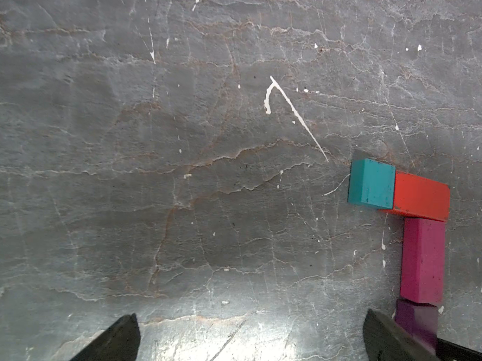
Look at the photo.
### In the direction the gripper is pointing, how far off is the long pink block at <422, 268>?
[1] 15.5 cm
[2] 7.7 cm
[2] 7.7 cm

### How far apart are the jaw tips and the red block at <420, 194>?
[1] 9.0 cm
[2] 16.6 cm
[2] 16.6 cm

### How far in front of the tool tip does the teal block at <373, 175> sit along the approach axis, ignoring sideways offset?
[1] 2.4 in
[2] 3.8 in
[2] 3.8 in

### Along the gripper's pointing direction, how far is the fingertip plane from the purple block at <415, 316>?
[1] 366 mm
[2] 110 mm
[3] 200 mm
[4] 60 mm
[4] 60 mm

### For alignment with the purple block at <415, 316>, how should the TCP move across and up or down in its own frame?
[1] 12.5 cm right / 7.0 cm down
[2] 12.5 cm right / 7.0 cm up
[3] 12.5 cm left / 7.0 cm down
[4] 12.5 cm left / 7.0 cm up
[1] 12.5 cm right / 7.0 cm down

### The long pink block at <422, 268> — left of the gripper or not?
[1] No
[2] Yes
[1] No

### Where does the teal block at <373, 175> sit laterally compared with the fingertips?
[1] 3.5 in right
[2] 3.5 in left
[1] 3.5 in right

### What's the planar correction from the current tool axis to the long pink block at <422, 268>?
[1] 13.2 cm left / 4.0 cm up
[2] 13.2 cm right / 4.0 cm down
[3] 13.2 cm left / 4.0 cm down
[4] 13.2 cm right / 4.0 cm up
[2] 13.2 cm right / 4.0 cm down

